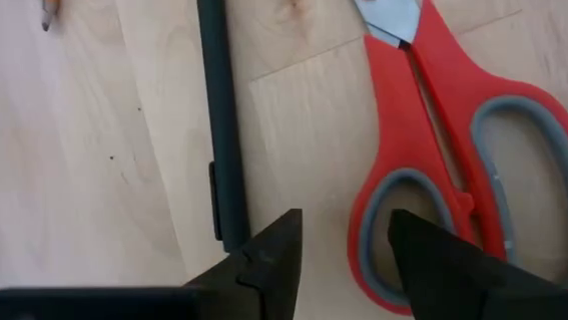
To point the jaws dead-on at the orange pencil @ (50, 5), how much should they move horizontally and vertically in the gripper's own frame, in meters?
left 0.123 and up 0.072
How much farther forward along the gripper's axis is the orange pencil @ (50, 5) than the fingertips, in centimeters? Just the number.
5.5
